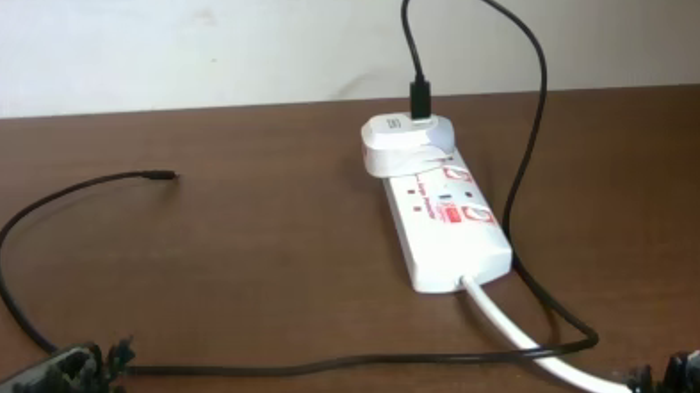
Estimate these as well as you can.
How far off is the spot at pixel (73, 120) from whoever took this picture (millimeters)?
~612 mm

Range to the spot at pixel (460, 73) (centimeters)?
~61.6 cm

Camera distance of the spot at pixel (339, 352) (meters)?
~0.330 m

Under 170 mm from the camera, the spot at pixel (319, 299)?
no

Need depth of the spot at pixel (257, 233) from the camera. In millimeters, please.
~429 mm

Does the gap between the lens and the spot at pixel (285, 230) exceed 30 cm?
yes

